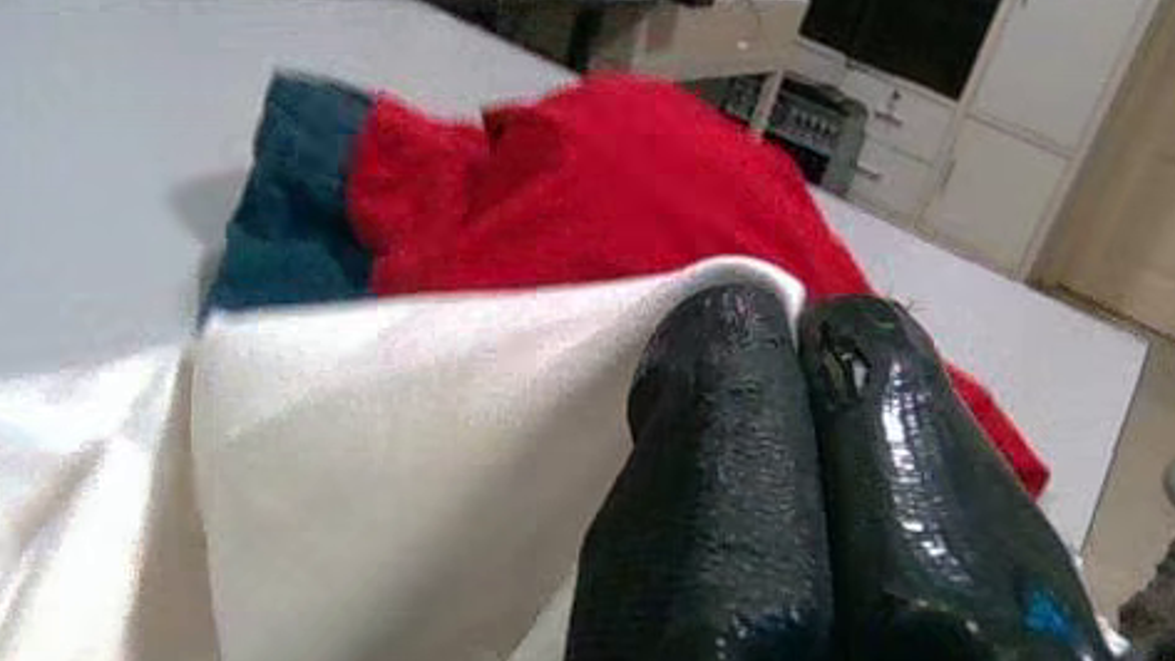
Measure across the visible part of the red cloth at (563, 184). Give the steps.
Real size ≈ 18.8 cm
Edge pixels: (349, 184), (806, 186)
Size in the image = sqrt((806 - 349)^2 + (186 - 184)^2) = 457 px
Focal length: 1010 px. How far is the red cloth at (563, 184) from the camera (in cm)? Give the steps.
Depth = focal length * real size / size in the image = 1010 * 18.8 / 457 = 41.5 cm
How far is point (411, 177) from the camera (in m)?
0.41
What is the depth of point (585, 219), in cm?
36.7
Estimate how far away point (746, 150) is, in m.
0.43
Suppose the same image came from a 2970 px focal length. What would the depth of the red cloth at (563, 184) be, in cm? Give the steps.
Depth = focal length * real size / size in the image = 2970 * 18.8 / 457 = 122.2 cm
